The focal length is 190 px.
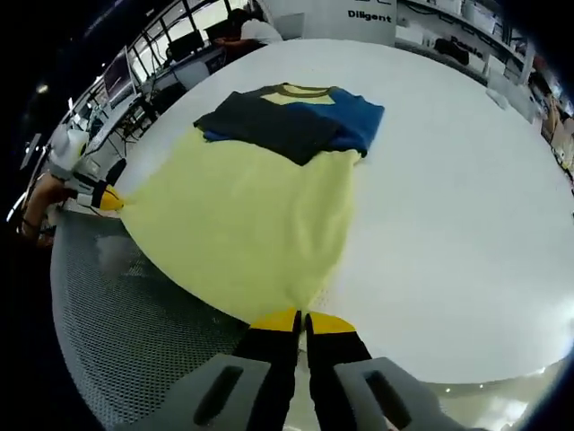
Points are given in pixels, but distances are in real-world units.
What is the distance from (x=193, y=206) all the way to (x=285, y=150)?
14.9cm

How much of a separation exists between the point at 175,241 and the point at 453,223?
1.151 feet

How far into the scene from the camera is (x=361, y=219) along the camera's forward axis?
19.3 centimetres

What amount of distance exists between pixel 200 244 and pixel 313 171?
16.3cm

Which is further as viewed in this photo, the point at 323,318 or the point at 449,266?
the point at 449,266

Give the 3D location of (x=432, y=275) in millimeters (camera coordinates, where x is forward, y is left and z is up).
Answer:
(155, -140, -52)

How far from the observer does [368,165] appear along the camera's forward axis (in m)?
0.221

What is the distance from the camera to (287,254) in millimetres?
182

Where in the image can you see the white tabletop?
[467, 198]

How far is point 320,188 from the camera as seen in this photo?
214mm

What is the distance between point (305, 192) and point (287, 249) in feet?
0.231

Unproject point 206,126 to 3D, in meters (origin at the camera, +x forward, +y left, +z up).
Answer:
(0.305, 0.180, 0.196)

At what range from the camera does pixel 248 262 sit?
0.183 metres

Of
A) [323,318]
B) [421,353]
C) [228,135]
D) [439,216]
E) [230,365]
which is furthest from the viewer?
[228,135]

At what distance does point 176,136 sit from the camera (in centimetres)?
34.5

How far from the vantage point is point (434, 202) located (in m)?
0.187

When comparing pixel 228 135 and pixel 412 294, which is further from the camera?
pixel 228 135

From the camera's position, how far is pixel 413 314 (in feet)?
0.472
